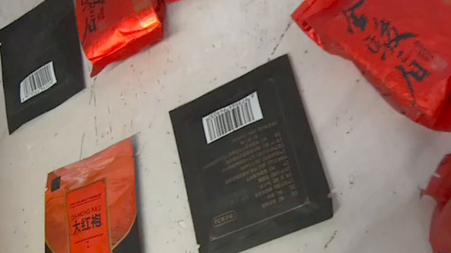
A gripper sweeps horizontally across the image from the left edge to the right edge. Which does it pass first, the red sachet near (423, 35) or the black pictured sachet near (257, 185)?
The black pictured sachet
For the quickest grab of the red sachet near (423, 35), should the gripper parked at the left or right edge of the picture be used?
Right
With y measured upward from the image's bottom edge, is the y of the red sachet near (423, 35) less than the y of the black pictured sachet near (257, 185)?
No
